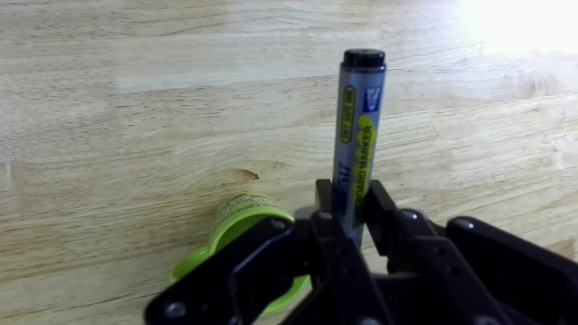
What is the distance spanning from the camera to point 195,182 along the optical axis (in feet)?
1.113

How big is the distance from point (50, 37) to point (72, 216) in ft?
0.543

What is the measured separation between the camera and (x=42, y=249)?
1.024ft

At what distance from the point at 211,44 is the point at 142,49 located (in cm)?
6.4

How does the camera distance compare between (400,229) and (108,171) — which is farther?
(108,171)

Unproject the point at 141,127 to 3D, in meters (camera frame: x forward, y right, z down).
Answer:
(0.323, -0.146, -0.036)

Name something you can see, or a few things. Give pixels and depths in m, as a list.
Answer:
- mug [246,209]: 0.269 m
- black marker [358,122]: 0.136 m

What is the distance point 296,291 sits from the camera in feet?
0.890

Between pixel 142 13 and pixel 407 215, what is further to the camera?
pixel 142 13

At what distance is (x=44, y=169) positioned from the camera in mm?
307

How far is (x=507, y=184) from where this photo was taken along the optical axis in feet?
1.419

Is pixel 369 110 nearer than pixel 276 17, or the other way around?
pixel 369 110

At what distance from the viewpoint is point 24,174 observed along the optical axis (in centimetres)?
30.3

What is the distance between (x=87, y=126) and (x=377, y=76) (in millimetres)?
290

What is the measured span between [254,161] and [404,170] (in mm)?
180

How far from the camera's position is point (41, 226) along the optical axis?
310 millimetres

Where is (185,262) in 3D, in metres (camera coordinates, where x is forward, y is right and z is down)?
(0.296, -0.094, 0.087)

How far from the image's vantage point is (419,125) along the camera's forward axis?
39.4 centimetres
